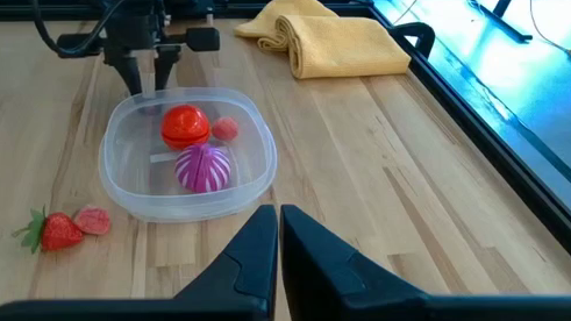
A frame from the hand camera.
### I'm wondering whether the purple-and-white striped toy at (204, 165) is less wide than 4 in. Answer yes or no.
Yes.

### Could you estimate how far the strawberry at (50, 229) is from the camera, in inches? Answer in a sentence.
In camera coordinates, the strawberry at (50, 229) has a depth of 13.0 in.

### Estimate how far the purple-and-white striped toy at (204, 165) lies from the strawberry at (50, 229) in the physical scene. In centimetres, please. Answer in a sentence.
The straight-line distance between the strawberry at (50, 229) and the purple-and-white striped toy at (204, 165) is 15.2 cm.

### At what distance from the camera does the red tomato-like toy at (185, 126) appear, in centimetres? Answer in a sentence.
In this image, the depth of the red tomato-like toy at (185, 126) is roughly 41.5 cm.

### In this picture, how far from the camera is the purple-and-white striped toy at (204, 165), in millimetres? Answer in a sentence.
In camera coordinates, the purple-and-white striped toy at (204, 165) has a depth of 389 mm.

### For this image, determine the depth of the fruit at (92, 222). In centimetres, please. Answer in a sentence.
The camera is separated from the fruit at (92, 222) by 35.1 cm.

